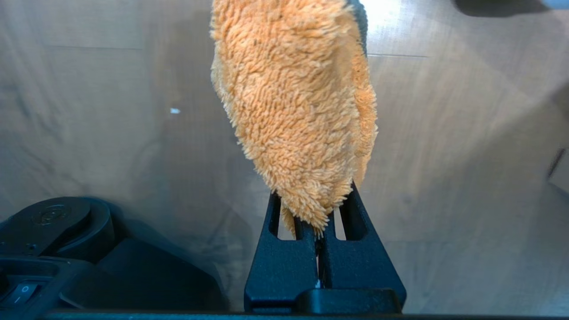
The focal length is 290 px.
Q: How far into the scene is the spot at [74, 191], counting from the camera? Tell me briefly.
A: From the lens, the spot at [74, 191] is about 18 inches away.
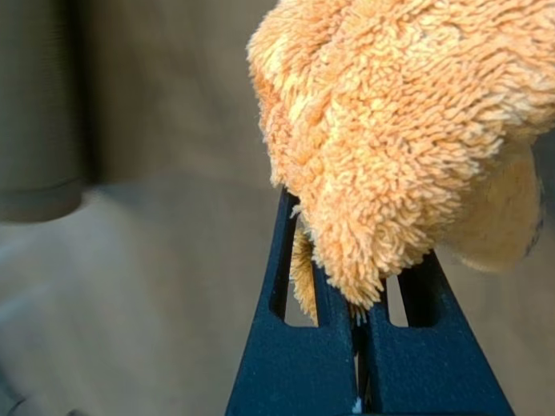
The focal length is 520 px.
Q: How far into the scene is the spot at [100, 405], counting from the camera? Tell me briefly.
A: From the lens, the spot at [100, 405] is about 34 inches away.
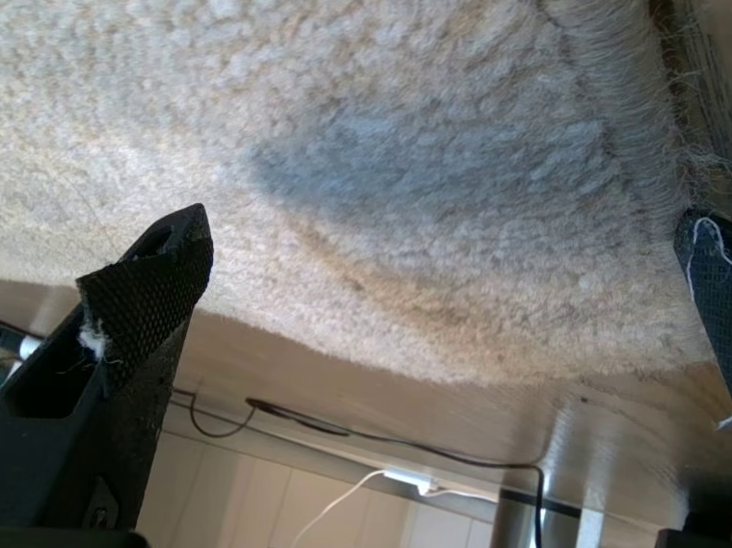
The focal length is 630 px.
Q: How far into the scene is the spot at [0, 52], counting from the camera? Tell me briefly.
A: From the lens, the spot at [0, 52] is about 6 inches away.
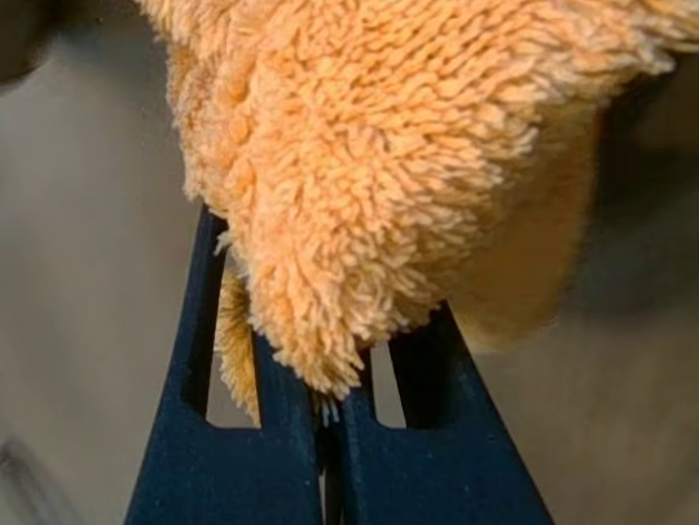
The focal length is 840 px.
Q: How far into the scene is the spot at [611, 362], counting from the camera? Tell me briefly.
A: From the lens, the spot at [611, 362] is about 8 inches away.
